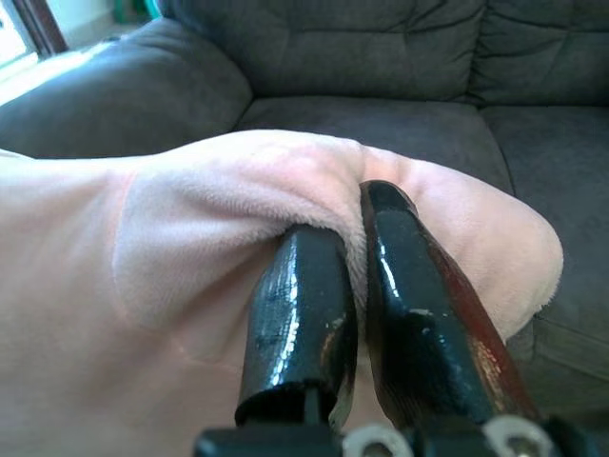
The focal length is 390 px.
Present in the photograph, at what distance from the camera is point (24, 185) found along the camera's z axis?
114 millimetres

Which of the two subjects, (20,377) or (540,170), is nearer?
(20,377)

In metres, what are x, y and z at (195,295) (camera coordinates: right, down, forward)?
(-0.025, 0.017, 0.088)

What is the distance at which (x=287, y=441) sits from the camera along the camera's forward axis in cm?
5.2

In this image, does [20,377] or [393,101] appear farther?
[393,101]

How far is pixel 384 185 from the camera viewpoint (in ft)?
0.297

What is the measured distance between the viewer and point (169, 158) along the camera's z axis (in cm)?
10.0

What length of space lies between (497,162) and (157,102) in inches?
21.07

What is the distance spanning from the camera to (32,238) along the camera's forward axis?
0.114m

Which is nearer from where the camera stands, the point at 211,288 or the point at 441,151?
the point at 211,288

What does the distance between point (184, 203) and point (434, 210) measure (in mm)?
61

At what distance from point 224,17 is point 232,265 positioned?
0.818 m

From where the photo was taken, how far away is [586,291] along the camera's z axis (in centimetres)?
44.8

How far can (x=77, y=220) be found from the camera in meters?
0.111

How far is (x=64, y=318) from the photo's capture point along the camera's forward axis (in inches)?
4.04

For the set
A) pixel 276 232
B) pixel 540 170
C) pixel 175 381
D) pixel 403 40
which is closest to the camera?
pixel 276 232

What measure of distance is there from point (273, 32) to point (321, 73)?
125 mm

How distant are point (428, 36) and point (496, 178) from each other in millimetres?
354

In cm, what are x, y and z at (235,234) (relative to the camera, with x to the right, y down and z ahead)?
(-1.4, 0.3, 7.8)

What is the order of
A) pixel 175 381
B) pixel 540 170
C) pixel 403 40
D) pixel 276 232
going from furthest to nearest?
1. pixel 403 40
2. pixel 540 170
3. pixel 175 381
4. pixel 276 232

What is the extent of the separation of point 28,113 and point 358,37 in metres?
0.583

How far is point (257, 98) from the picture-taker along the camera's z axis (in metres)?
0.833

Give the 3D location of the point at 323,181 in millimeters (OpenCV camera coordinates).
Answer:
(4, -8, 79)
